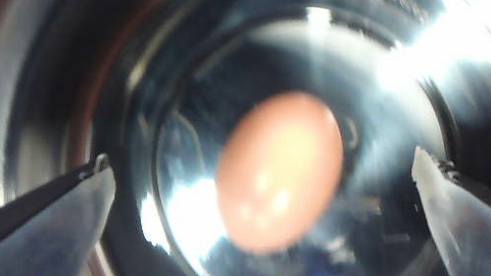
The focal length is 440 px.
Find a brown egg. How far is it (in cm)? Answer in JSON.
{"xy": [278, 169], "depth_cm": 14.2}
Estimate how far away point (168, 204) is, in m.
0.192
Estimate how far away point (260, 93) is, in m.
0.204
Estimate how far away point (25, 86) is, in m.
0.140
